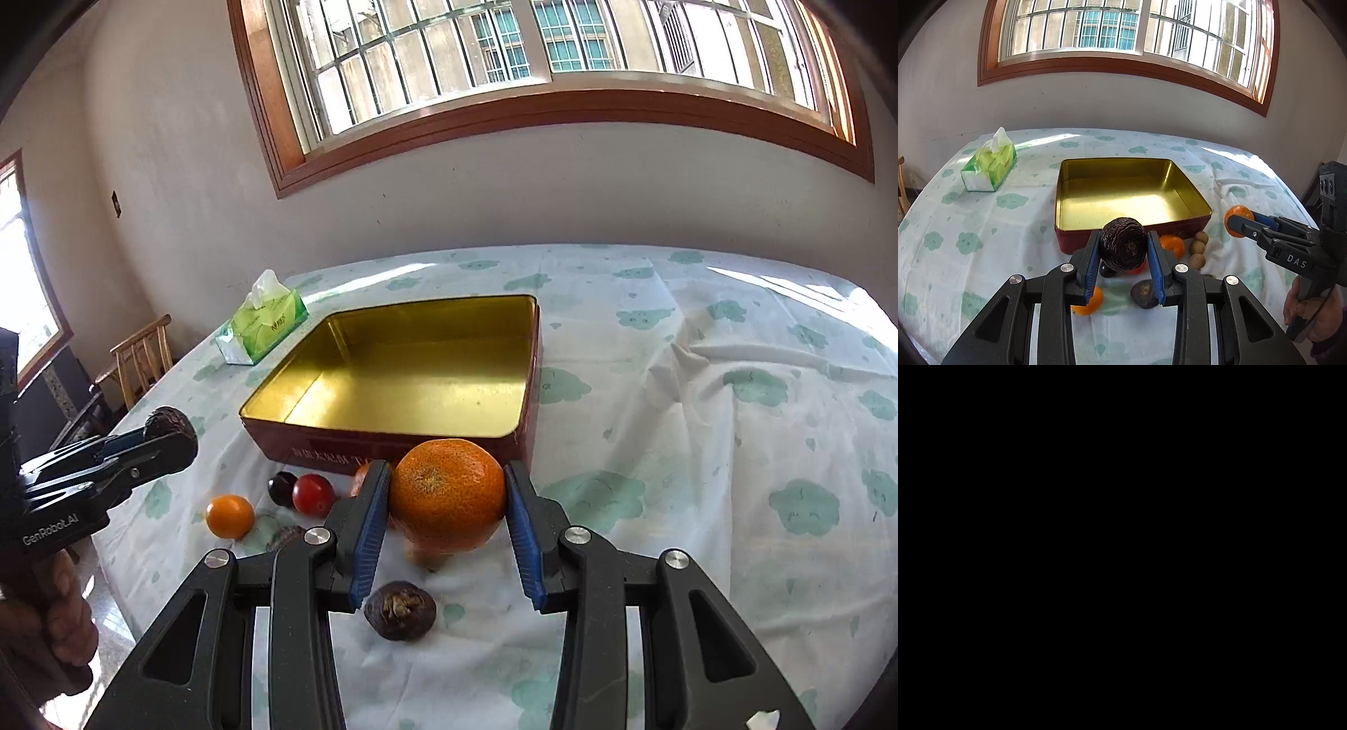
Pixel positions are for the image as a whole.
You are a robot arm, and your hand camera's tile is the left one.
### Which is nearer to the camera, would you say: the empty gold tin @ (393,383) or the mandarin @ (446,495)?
mandarin

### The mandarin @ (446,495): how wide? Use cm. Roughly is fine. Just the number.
4

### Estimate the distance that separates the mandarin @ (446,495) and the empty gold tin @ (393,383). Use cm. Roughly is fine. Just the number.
23

